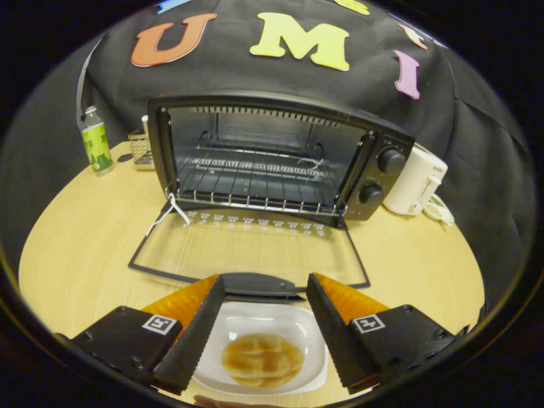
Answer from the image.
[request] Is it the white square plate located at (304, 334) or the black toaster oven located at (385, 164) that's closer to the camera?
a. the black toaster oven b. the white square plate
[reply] b
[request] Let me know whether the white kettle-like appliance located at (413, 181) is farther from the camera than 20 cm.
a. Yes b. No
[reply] a
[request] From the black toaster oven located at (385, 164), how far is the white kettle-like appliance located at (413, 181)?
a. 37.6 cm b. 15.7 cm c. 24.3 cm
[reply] b
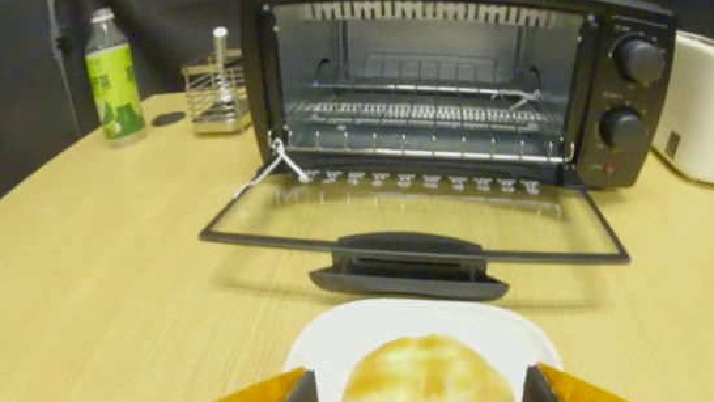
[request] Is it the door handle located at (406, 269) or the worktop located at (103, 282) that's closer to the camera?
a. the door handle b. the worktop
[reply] a
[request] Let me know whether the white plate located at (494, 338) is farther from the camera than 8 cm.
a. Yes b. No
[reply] a
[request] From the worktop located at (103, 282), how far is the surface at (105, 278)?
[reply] 0.5 cm.
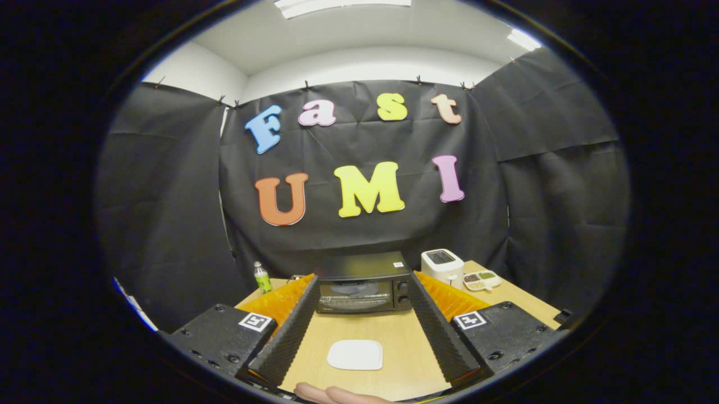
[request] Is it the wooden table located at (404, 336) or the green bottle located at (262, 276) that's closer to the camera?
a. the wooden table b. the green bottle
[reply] a
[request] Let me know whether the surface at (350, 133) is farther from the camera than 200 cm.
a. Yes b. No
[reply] b
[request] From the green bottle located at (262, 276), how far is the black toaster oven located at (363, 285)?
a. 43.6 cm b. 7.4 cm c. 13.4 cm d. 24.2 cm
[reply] a
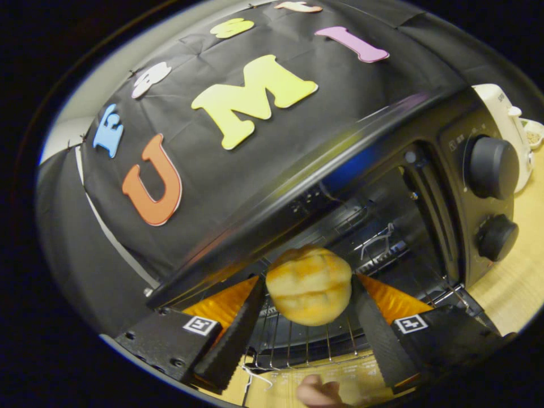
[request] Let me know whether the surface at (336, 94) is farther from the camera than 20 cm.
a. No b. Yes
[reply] b
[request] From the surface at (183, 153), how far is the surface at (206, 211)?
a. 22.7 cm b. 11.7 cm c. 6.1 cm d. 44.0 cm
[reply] a
